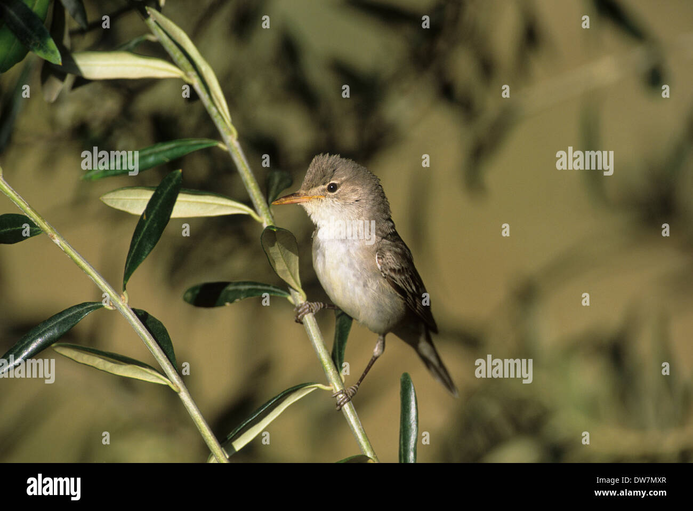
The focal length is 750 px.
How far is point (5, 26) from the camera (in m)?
0.289
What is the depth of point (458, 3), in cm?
45.4
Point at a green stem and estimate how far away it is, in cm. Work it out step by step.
Position in the image: (266, 222)
Opposite edges: (148, 17), (373, 457)
Size in pixels = √((373 − 148)² + (457 − 17)²) = 494 px
Real size ≈ 20.1 cm
Depth = focal length × real size ÷ size in pixels = 750 × 20.1 ÷ 494 = 30.5 cm
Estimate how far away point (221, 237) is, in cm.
46.8
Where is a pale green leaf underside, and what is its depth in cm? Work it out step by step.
Position in the image: (182, 206)
Opposite edges: (101, 196), (254, 212)
Size in pixels = √((254 − 101)² + (212 − 196)²) = 154 px
Real size ≈ 6.5 cm
Depth = focal length × real size ÷ size in pixels = 750 × 6.5 ÷ 154 = 31.7 cm
